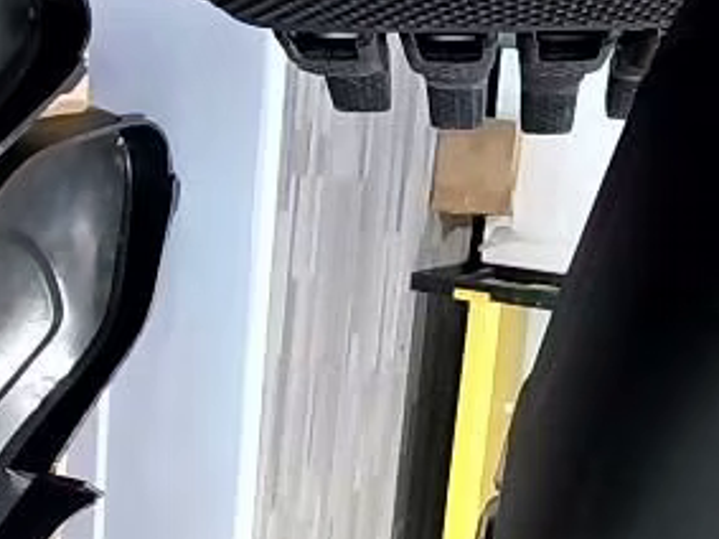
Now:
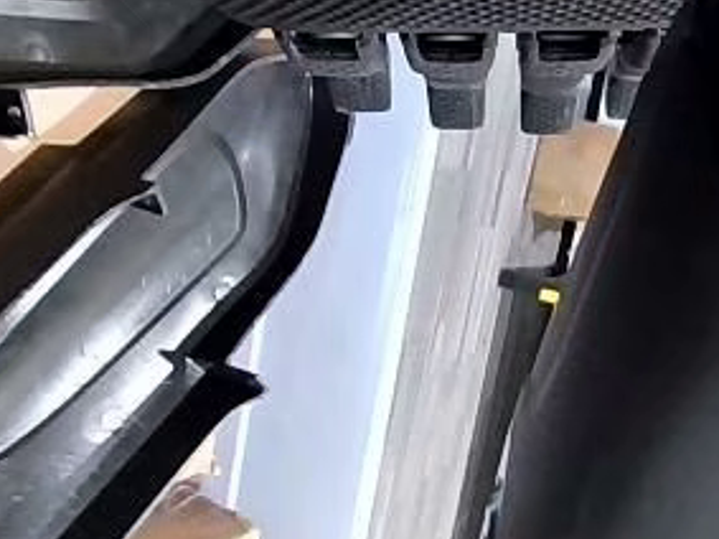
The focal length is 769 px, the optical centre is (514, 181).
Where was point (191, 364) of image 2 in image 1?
[14, 476]
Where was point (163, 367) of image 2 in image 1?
out of view
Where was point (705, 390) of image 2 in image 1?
on the gripper
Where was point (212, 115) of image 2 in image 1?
out of view
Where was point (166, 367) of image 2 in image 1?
out of view
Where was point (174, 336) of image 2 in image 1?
out of view
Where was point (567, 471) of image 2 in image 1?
on the gripper
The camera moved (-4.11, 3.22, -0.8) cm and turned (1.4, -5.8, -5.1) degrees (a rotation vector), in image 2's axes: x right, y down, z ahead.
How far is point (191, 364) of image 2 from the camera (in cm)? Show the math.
In image 1: (14, 476)
Lens distortion: small
Without the rotation = (14, 476) rotated by (-1.4, 5.8, 5.1) degrees = (91, 439)
Disparity in x = 91 - 191 = -100 px
Pixels from centre = 91 - 514 = -423 px
Depth = (focal length * move right - pixels from centre * move ahead) / disparity = (769 * (-4.11) - (-423) * (-0.8)) / (-100) = (-3160.59 - 338.4) / (-100) = -3498.99 / (-100) = 35.0 cm
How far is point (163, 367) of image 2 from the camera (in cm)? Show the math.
In image 1: out of view, so can't triangulate
Estimated depth: about 33.6 cm
